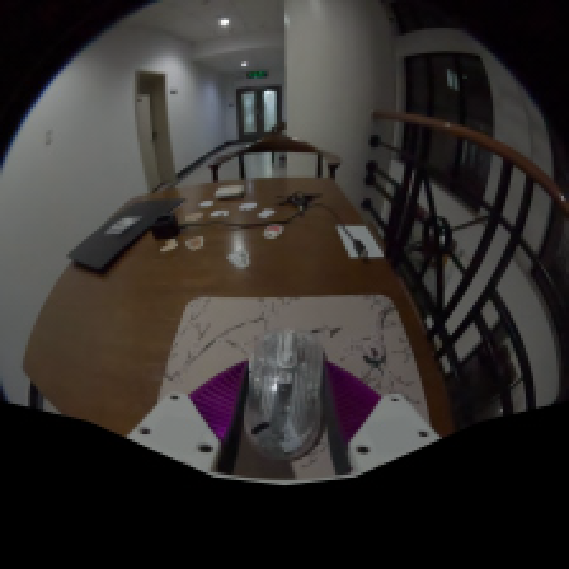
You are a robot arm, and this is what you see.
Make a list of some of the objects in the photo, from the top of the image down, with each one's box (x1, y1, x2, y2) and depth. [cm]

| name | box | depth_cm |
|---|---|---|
| wooden chair | [208, 132, 340, 183] | 114.6 |
| black laptop | [69, 198, 183, 272] | 35.9 |
| black cable | [307, 203, 368, 259] | 34.0 |
| black round object | [152, 213, 180, 239] | 38.3 |
| small paper sticker | [264, 224, 284, 239] | 39.1 |
| white rectangular card | [338, 226, 384, 259] | 38.7 |
| small paper sticker | [185, 236, 203, 251] | 37.4 |
| small paper sticker | [160, 239, 178, 254] | 37.3 |
| small paper sticker | [226, 249, 249, 269] | 33.3 |
| marble-patterned mouse pad | [160, 295, 429, 478] | 22.9 |

